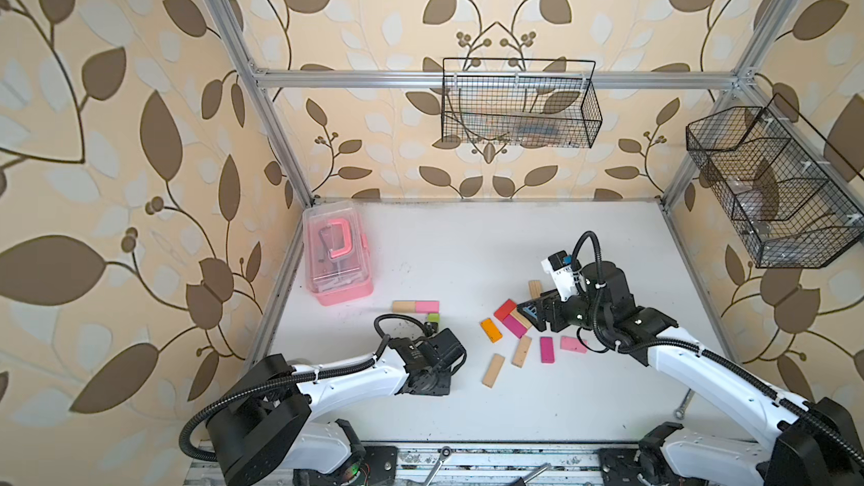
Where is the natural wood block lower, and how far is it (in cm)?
(496, 362), 89.0 cm
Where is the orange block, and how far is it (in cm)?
(494, 335), 93.2 cm
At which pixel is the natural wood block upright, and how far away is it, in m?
(523, 344), 0.917 m
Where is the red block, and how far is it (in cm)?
(501, 312), 96.8 cm
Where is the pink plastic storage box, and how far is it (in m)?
(337, 248), 0.960 m
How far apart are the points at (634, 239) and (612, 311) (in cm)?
59.1
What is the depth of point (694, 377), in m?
0.52
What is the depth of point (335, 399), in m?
0.49
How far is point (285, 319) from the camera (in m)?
0.98
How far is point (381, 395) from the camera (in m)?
0.57
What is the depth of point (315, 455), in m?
0.56
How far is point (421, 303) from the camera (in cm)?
98.5
